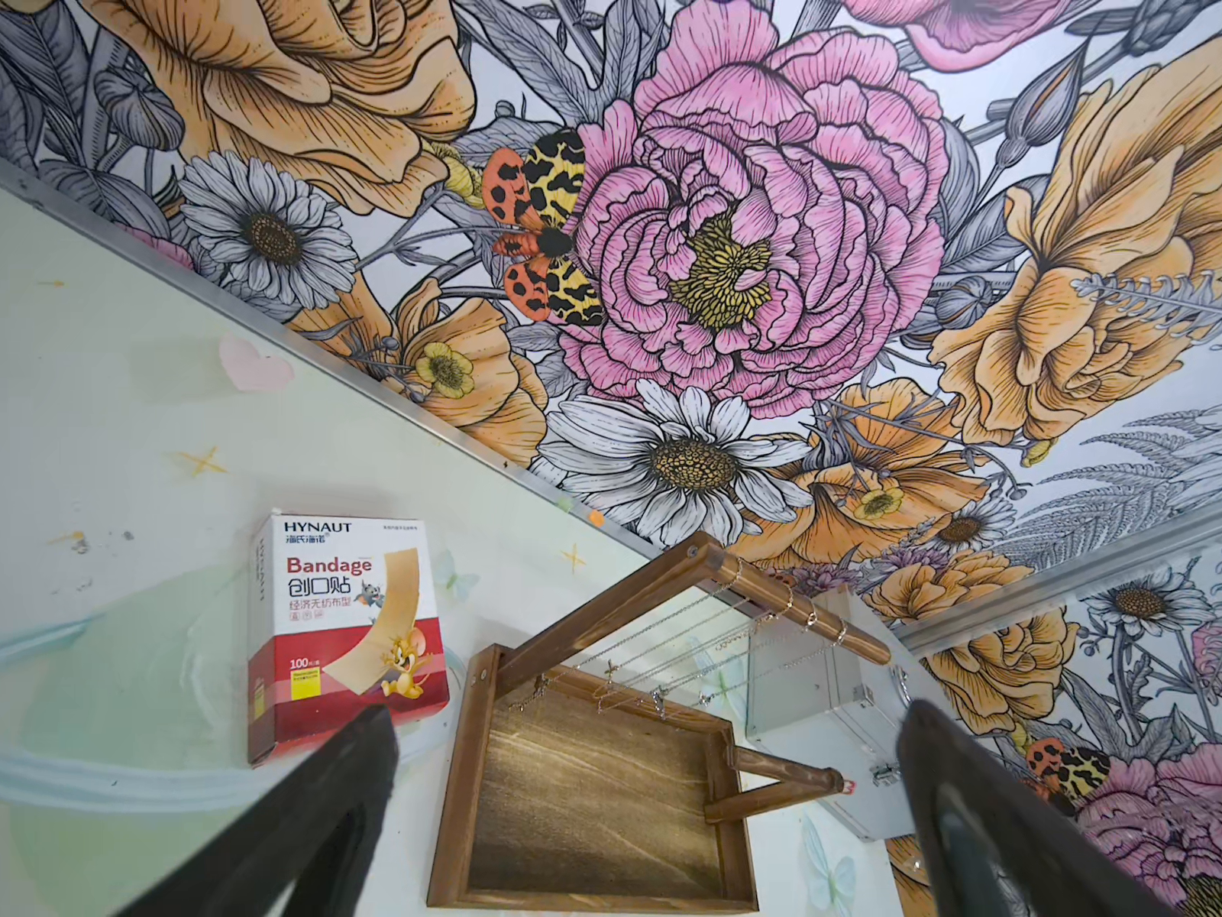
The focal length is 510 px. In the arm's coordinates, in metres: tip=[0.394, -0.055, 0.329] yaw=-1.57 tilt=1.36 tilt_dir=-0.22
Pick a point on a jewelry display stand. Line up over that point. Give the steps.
Jewelry display stand: pixel (596, 813)
Going straight down, the gripper lands at: (196, 905)
Gap right in the picture ≈ 0.254 m
Gap up in the picture ≈ 0.072 m
Picture right, in the arm's axes = (cos(yaw), sin(yaw)) = (cos(-1.57), sin(-1.57)) = (0.001, -1.000)
Picture up, in the arm's axes = (-sin(yaw), cos(yaw)) = (1.000, 0.001)
Move = gap right × picture right + gap up × picture up = 0.254 × (0.001, -1.000) + 0.072 × (1.000, 0.001) = (0.072, -0.254) m
Goal = tip + move = (0.394, -0.055) + (0.072, -0.254) = (0.466, -0.309) m
Distance to move = √(0.072² + (-0.254)²) = 0.264 m
Lined up before moving (within 0.02 m)? 0.264 ≥ 0.02, so no
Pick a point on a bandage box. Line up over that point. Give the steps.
Bandage box: pixel (346, 651)
Going straight down, the gripper lands at: (196, 905)
Gap right in the picture ≈ 0.011 m
Gap up in the picture ≈ 0.113 m
Picture right, in the arm's axes = (cos(yaw), sin(yaw)) = (cos(-1.57), sin(-1.57)) = (0.001, -1.000)
Picture up, in the arm's axes = (-sin(yaw), cos(yaw)) = (1.000, 0.001)
Move = gap right × picture right + gap up × picture up = 0.011 × (0.001, -1.000) + 0.113 × (1.000, 0.001) = (0.113, -0.011) m
Goal = tip + move = (0.394, -0.055) + (0.113, -0.011) = (0.507, -0.066) m
Distance to move = √(0.113² + (-0.011)²) = 0.114 m
Lined up before moving (within 0.02 m)? 0.114 ≥ 0.02, so no
